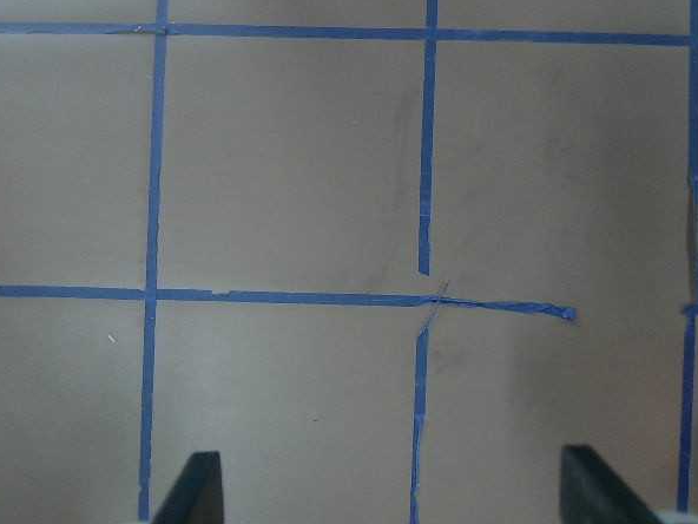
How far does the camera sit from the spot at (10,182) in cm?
49.2
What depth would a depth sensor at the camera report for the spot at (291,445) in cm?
49.0
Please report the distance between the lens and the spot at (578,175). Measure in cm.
48.9
